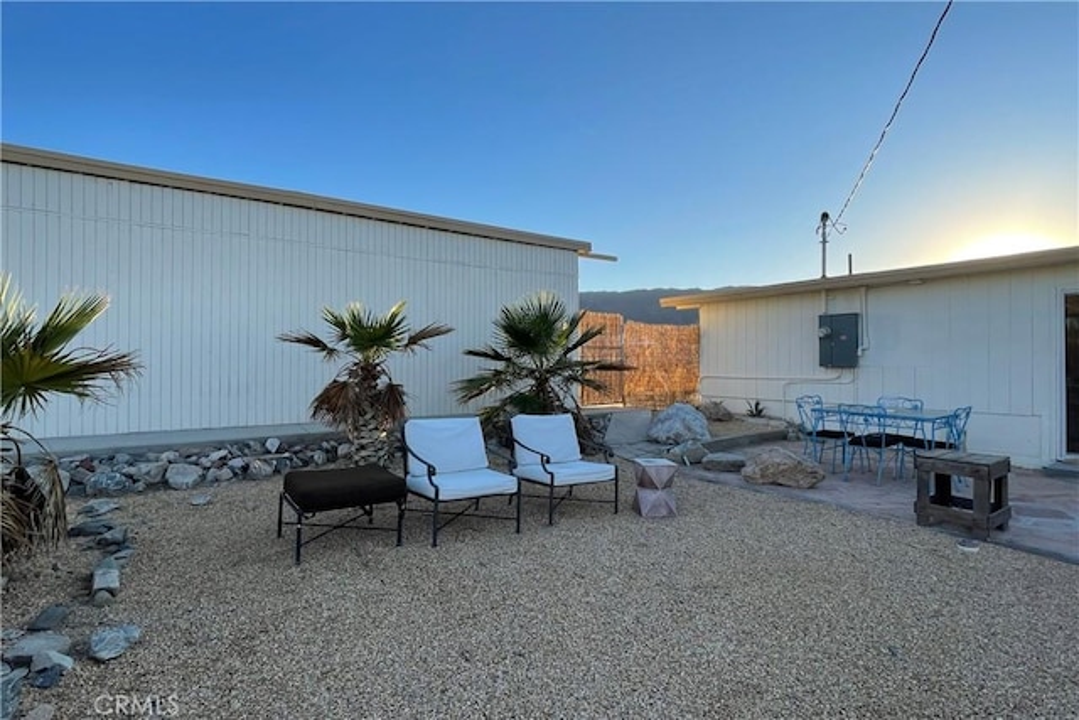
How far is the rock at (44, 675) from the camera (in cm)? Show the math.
Edge pixels: (28, 679), (64, 672)
True span ≈ 14.5 cm
Span in the image = √((64 − 28)² + (679 − 672)²) = 37 px
Focal length ≈ 560 px
Depth = focal length × true span / span in the image = 560 × 14.5 / 37 = 219.5 cm
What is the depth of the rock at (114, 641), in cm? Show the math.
Edge pixels: (88, 645), (139, 640)
True span ≈ 22.2 cm
Span in the image = √((139 − 88)² + (645 − 640)²) = 51 px
Depth = focal length × true span / span in the image = 560 × 22.2 / 51 = 243.8 cm
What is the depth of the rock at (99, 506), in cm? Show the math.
Edge pixels: (78, 510), (120, 505)
True span ≈ 35.7 cm
Span in the image = √((120 − 78)² + (510 − 505)²) = 42 px
Depth = focal length × true span / span in the image = 560 × 35.7 / 42 = 476.0 cm
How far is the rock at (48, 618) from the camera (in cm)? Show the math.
Edge pixels: (27, 623), (67, 620)
True span ≈ 19.1 cm
Span in the image = √((67 − 27)² + (623 − 620)²) = 40 px
Depth = focal length × true span / span in the image = 560 × 19.1 / 40 = 267.4 cm
